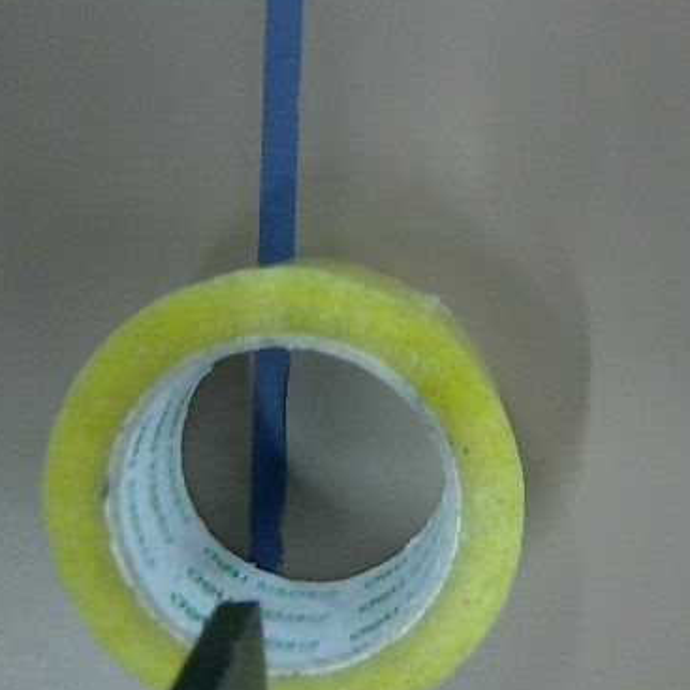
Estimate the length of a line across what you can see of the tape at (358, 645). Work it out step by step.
Actual span ~ 10.8 cm
Edge pixels: (61, 576), (508, 426)
Span in pixels = sqrt((508 - 61)**2 + (576 - 426)**2) = 471 px
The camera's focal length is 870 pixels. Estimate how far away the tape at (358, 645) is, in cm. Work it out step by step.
Distance from the camera = focal length * actual span / span in pixels = 870 * 10.8 / 471 = 19.9 cm
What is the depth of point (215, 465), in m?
0.248
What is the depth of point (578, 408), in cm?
24.5
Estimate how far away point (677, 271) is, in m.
0.240
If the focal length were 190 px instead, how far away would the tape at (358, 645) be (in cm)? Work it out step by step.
Distance from the camera = focal length * actual span / span in pixels = 190 * 10.8 / 471 = 4.4 cm
